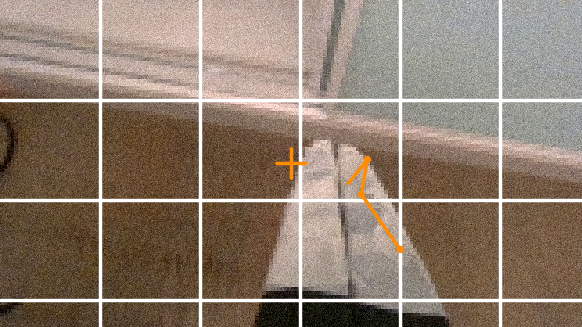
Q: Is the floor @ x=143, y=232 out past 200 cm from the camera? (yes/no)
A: no
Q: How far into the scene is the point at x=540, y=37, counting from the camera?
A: approx. 52.2 cm
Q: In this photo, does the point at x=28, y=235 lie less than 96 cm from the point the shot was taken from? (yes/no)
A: yes
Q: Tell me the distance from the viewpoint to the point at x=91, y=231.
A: approx. 71.9 cm
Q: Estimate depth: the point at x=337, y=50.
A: approx. 59.0 cm
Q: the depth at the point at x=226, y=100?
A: approx. 76.4 cm
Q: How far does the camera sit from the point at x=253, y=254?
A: approx. 72.0 cm
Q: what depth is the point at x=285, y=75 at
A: approx. 78.9 cm
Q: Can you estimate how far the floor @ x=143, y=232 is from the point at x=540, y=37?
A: approx. 68.5 cm
